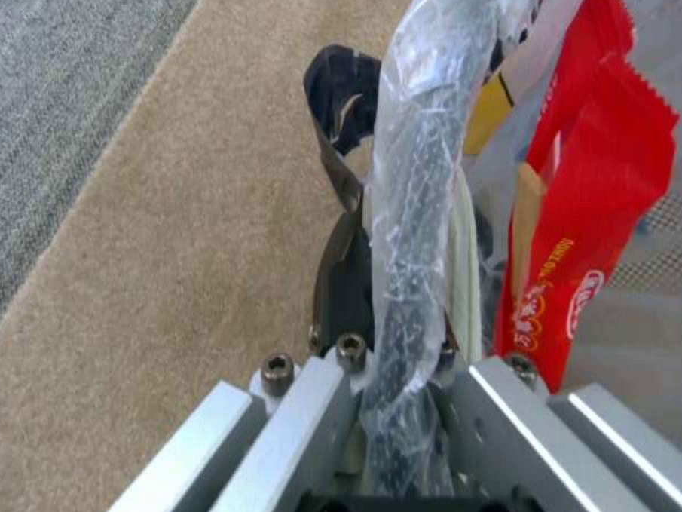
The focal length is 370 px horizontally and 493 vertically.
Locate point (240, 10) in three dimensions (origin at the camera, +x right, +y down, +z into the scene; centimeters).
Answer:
(-11.8, -21.5, 42.9)

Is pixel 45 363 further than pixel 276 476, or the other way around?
pixel 45 363

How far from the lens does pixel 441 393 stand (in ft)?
0.313

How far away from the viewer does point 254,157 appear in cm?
38.0

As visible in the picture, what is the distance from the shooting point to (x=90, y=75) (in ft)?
1.294

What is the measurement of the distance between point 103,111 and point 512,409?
44.3cm

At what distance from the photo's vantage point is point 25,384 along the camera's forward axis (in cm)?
30.2

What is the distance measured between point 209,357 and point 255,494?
284 millimetres

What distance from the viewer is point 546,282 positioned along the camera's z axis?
150 mm

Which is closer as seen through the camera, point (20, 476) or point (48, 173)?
point (20, 476)

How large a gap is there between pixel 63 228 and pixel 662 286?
1.508 ft

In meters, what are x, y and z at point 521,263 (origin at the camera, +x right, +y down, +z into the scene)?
(0.073, 0.002, 0.150)

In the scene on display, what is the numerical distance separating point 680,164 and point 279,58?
0.359 m

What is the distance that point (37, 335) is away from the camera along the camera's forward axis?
0.313 m

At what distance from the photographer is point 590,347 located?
23.2cm

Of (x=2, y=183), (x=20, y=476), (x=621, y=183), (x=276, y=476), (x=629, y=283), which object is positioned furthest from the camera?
(x=2, y=183)

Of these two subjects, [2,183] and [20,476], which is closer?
[20,476]

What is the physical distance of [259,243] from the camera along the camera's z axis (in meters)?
0.356

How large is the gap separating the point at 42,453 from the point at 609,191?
394 millimetres

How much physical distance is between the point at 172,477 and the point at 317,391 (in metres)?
0.031

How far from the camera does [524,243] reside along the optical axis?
0.476 ft

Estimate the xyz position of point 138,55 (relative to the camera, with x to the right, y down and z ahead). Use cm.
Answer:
(-22.6, -16.8, 40.6)

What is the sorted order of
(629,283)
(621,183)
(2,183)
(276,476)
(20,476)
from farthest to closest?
(2,183) → (20,476) → (629,283) → (621,183) → (276,476)
